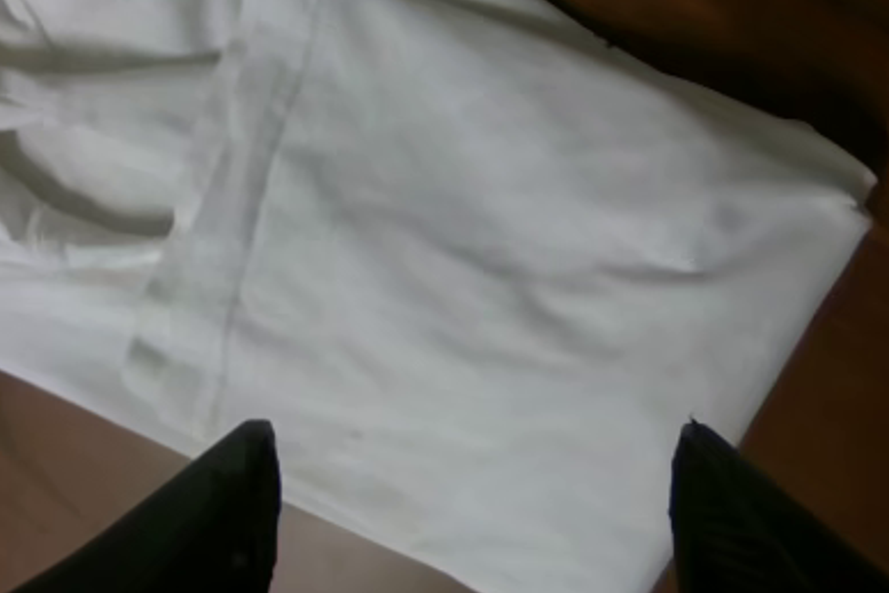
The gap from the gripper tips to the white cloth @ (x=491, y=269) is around 151 mm.
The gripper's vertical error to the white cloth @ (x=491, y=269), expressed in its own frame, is 48 mm down.
